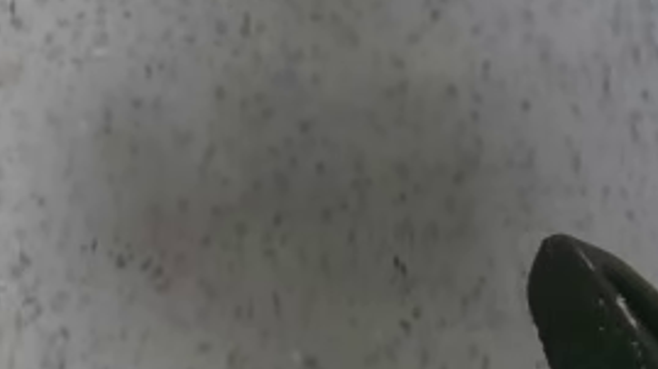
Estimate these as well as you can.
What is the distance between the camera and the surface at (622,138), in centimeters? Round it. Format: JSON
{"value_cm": 25}
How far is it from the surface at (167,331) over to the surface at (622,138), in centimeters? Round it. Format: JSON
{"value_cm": 14}
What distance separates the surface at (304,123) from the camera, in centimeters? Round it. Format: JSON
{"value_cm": 24}
